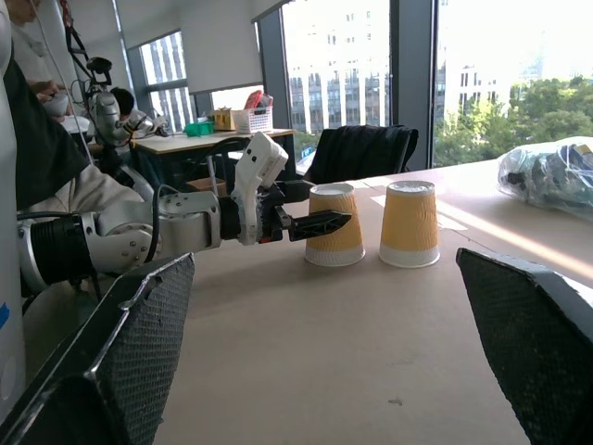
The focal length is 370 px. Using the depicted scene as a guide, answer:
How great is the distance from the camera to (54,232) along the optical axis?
0.32 meters

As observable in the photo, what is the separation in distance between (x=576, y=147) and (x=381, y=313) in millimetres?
401

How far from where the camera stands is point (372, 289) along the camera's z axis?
1.234 ft

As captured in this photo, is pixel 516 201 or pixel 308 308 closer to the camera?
pixel 308 308

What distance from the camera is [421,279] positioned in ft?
1.26

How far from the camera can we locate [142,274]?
0.247 feet

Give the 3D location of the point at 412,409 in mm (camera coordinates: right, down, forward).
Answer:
(77, 119, 232)

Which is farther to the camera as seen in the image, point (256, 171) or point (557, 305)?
point (256, 171)

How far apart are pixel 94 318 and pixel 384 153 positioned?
1077 mm

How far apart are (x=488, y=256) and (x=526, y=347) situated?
0.074 feet

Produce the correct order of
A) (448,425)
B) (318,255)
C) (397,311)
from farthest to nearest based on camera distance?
(318,255), (397,311), (448,425)

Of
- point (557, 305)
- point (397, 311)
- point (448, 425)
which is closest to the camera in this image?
point (557, 305)

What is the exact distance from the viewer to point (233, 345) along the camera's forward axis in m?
0.31

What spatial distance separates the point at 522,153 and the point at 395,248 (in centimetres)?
29.9

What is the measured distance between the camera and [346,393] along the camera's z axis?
250 millimetres

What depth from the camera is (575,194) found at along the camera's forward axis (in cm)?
47.5

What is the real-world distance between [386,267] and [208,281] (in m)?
0.20

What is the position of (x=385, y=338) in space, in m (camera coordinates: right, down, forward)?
(0.077, 0.094, 0.299)

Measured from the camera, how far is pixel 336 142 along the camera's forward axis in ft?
3.92

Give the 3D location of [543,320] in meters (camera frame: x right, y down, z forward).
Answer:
(0.047, 0.018, 0.068)

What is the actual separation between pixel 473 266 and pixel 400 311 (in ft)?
0.84

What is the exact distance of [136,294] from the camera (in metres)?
0.07

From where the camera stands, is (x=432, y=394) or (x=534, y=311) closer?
(x=534, y=311)
